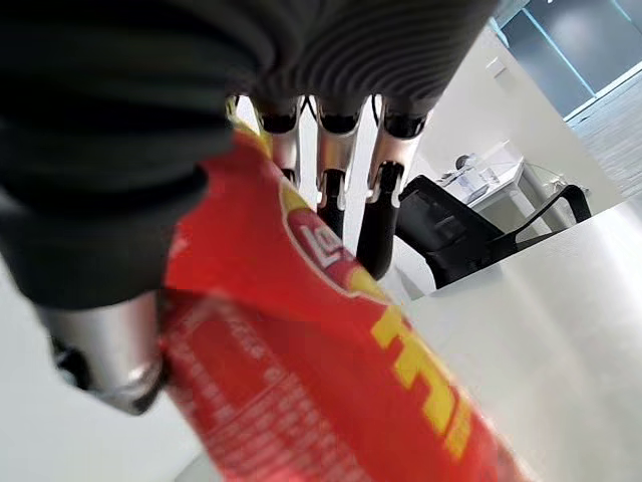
Between the point at [173, 82] and the point at [372, 267], the greater distance from the camera belongs to the point at [372, 267].
The point at [420, 413] sits 8.0 cm from the camera.
The z-distance from the camera to the point at [388, 146] is 12.7 cm.
Between the point at [149, 57] and the point at [310, 257], the nearer to the camera turns out to be the point at [149, 57].
From the lens, the point at [248, 411] is about 7.7 cm away.
